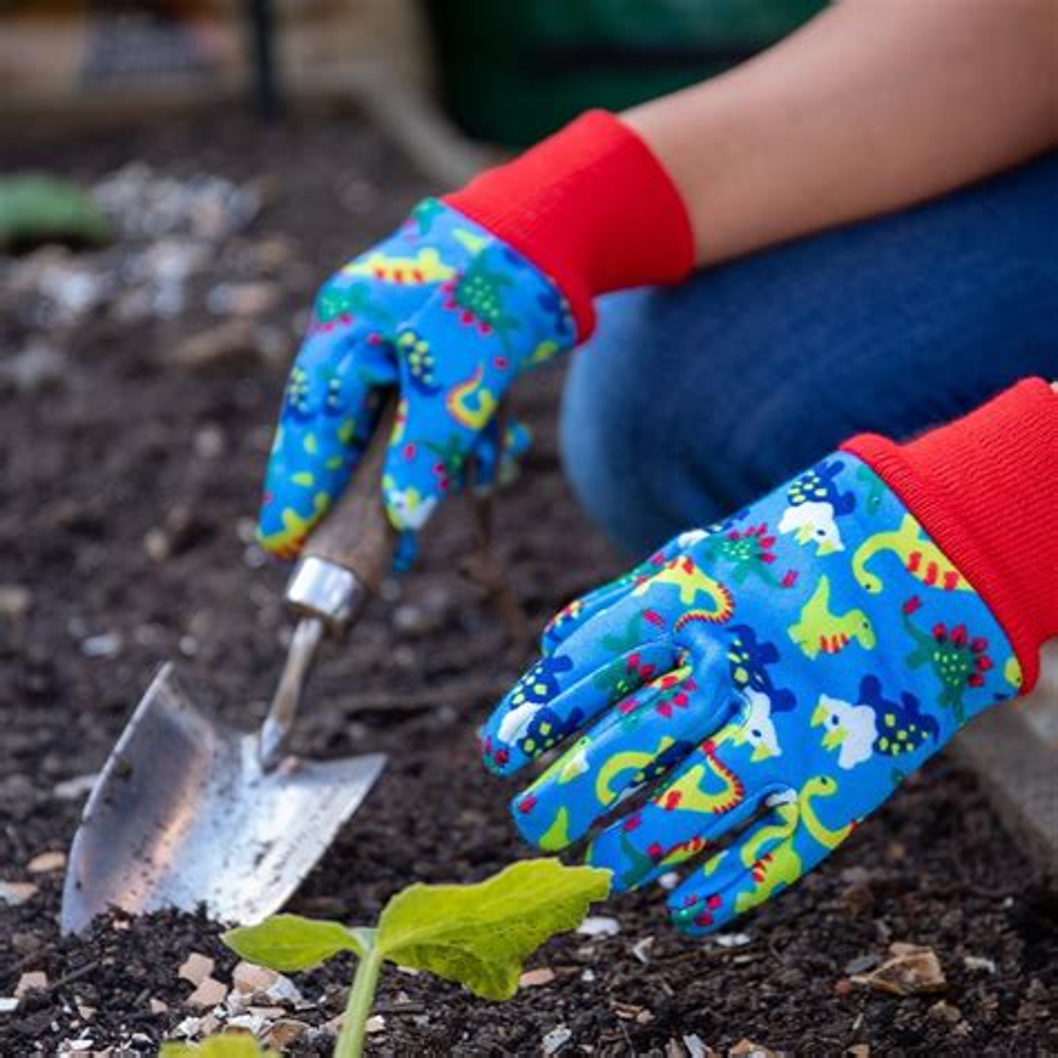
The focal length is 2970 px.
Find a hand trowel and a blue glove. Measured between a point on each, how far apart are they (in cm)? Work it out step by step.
Hand trowel: at (228, 775), depth ~ 100.1 cm
Blue glove: at (751, 695), depth ~ 84.1 cm
Offset across the image ~ 16.8 cm
Depth offset = 100.1 - 84.1 = 16.0 cm
Distance = sqrt(offset across the image**2 + depth offset**2) = sqrt(16.8**2 + 16.0**2) = 23.2 cm
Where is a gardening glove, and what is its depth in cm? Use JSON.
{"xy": [465, 322], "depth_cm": 96.1}
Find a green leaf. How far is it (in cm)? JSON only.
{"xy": [487, 922], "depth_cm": 79.6}
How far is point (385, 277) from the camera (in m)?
0.972
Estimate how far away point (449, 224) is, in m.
0.983
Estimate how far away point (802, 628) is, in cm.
84.2
